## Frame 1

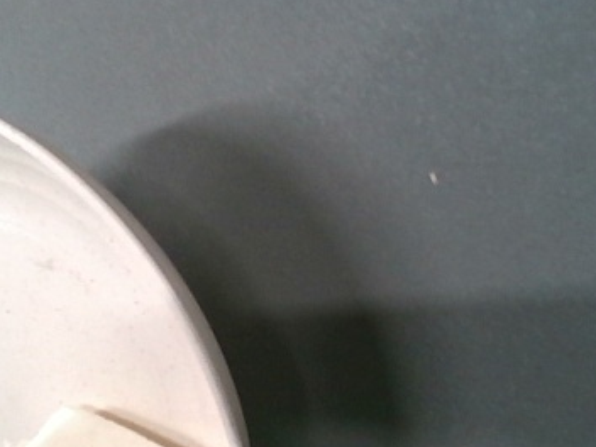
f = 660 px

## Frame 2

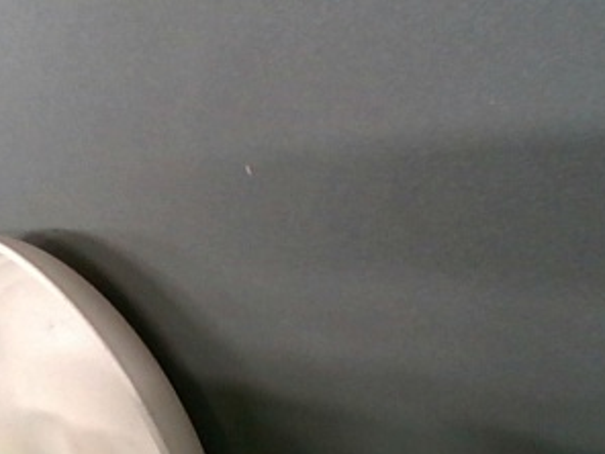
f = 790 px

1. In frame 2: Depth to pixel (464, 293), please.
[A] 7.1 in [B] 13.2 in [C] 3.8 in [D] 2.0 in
[A]
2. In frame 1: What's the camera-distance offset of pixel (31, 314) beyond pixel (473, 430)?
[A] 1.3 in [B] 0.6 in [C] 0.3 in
[A]
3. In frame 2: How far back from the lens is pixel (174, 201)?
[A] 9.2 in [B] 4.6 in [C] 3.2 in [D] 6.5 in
[A]
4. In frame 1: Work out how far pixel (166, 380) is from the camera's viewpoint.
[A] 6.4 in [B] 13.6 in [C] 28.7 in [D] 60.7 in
[A]
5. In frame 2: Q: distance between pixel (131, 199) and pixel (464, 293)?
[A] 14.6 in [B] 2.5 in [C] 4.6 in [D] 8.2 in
[C]
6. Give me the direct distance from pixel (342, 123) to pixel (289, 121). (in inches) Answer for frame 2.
0.6 in.
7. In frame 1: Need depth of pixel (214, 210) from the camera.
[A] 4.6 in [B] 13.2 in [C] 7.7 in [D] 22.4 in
[C]
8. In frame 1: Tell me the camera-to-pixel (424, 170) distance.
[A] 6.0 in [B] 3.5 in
[A]
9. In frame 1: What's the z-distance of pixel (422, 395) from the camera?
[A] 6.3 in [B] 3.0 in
[A]
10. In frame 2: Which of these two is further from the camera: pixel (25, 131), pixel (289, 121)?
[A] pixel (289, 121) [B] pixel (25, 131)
[B]
